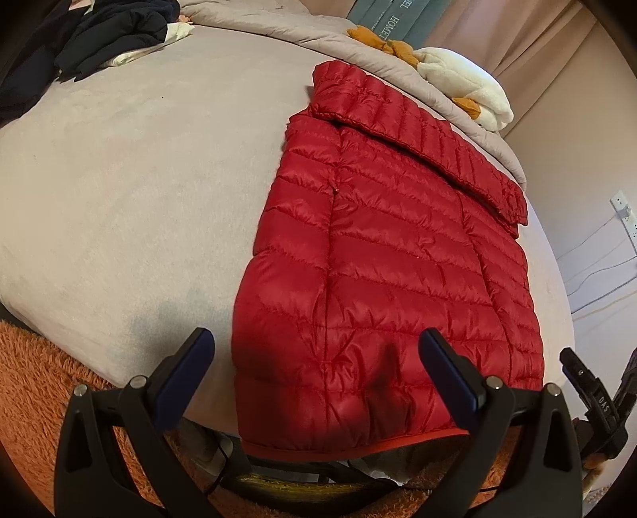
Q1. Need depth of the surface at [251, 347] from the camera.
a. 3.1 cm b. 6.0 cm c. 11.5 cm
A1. c

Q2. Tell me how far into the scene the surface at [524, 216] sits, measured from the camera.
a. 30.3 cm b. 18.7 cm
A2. a

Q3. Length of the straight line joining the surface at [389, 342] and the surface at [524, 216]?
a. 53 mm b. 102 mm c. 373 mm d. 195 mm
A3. c

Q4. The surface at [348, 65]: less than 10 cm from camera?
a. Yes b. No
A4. b

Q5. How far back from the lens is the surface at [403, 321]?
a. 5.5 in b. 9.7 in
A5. a

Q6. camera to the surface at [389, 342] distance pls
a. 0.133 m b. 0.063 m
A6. a

